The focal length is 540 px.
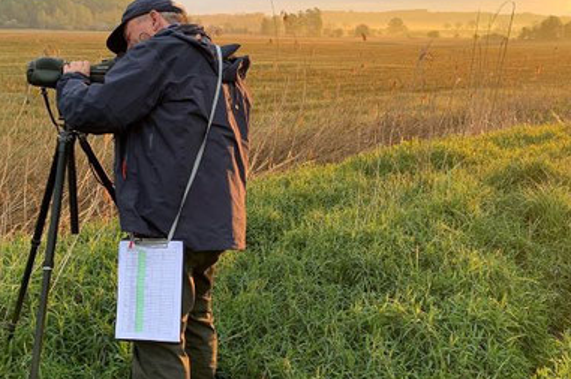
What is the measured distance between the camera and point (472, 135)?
8947 millimetres

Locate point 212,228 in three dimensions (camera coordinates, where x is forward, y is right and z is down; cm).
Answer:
(232, -32, 17)

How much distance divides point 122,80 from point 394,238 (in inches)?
109

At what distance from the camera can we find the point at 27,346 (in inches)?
122

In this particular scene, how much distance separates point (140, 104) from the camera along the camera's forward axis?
2.19m

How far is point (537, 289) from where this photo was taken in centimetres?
401

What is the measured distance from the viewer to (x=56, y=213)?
243cm

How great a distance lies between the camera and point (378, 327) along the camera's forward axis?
3.35m

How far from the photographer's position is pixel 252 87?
1711 centimetres

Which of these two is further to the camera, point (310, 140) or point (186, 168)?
point (310, 140)

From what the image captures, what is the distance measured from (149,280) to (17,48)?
113 ft

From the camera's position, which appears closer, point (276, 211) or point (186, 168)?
point (186, 168)

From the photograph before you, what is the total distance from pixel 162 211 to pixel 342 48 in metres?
46.5

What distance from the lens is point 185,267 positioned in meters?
2.34

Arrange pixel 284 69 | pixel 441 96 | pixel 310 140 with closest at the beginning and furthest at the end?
1. pixel 310 140
2. pixel 441 96
3. pixel 284 69

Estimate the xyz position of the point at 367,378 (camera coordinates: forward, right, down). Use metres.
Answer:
(3.03, 0.47, 1.09)

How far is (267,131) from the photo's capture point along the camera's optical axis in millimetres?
8021

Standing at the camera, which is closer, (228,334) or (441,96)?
(228,334)

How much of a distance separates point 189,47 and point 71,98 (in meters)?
0.53

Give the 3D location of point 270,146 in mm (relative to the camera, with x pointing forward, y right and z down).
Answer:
(8095, -221, -644)

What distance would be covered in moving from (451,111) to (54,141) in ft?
22.5

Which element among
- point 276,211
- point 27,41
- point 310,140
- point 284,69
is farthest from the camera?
point 27,41

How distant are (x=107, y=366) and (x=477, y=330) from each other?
7.49ft
